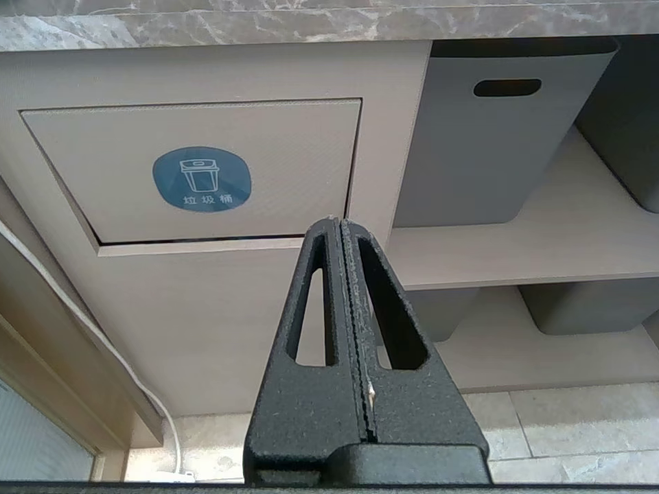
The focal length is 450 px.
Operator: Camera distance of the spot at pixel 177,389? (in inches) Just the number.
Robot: 32.9
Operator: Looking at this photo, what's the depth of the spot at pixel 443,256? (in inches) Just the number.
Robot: 27.8
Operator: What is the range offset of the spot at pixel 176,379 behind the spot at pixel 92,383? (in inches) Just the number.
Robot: 4.4
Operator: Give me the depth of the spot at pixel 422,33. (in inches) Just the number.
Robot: 13.0
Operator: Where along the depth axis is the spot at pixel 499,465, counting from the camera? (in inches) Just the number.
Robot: 36.4
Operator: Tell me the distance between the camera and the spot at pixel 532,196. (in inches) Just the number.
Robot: 31.7
